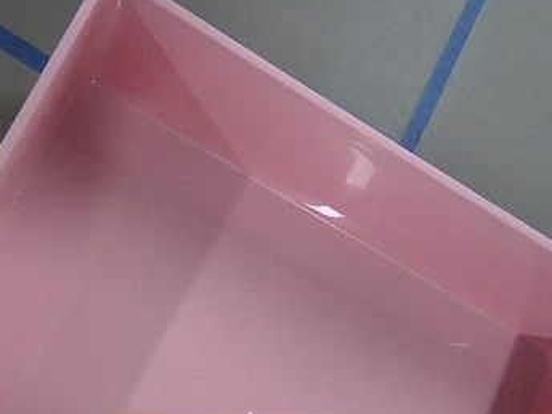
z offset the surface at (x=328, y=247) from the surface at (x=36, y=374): 6.0 cm
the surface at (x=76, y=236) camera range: 34.6 cm
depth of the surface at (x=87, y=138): 35.3 cm
